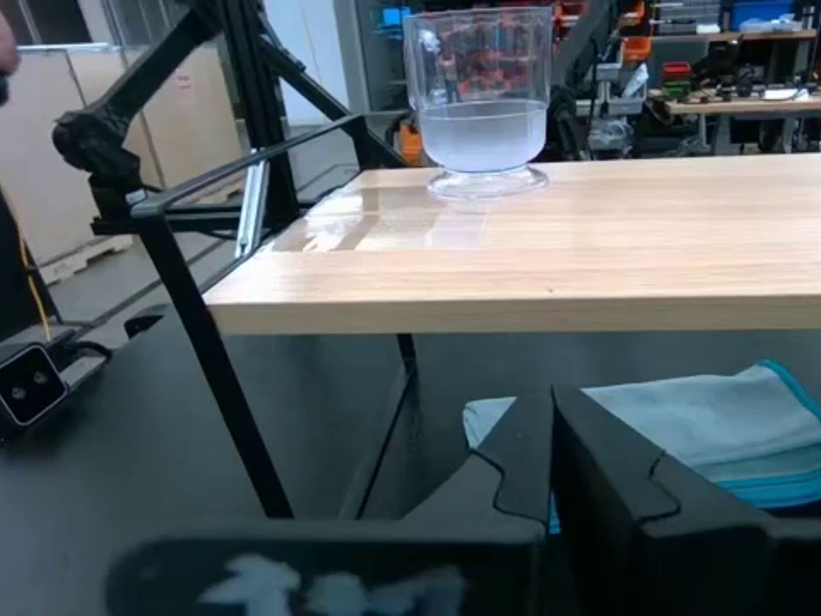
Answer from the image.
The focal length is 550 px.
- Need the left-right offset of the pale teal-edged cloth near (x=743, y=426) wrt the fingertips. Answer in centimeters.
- Looks like 13.6 centimeters to the right.
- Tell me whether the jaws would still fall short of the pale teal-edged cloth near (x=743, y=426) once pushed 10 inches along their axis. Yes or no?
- No.
